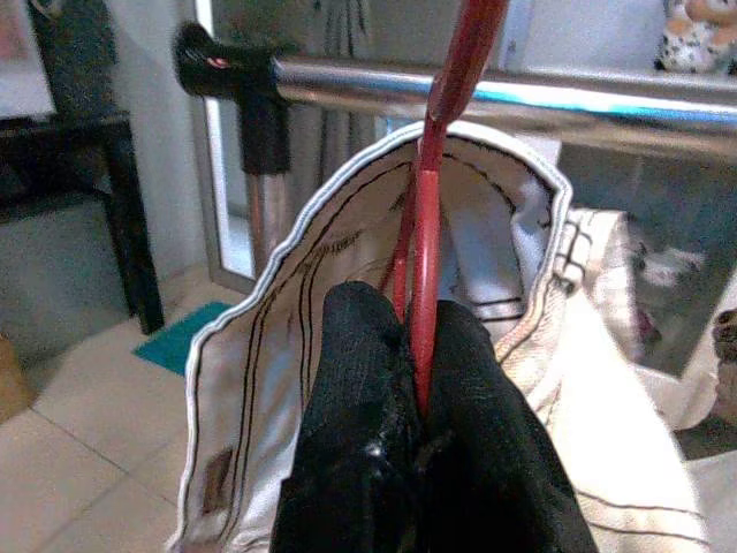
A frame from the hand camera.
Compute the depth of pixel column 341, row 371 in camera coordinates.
2.6 inches
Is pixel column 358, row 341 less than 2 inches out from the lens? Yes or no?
no
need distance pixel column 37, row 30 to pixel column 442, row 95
49.1 inches
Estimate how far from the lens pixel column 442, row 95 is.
3.2 inches
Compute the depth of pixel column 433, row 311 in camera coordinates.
2.9 inches
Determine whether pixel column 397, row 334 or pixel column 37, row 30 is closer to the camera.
pixel column 397, row 334
